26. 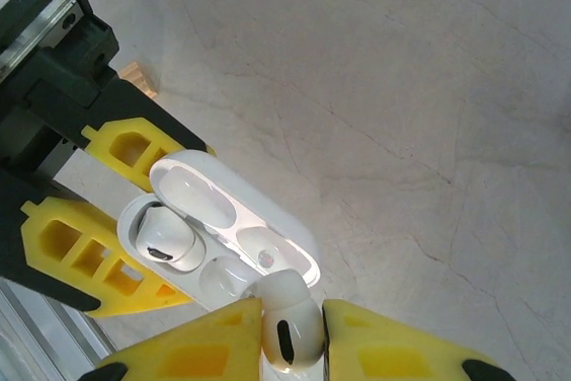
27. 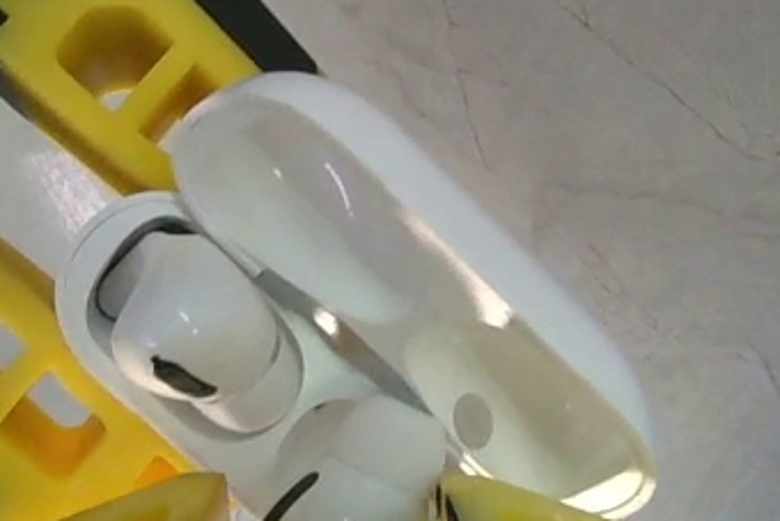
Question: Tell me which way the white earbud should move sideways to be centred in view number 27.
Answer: right

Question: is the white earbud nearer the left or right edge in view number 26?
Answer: left

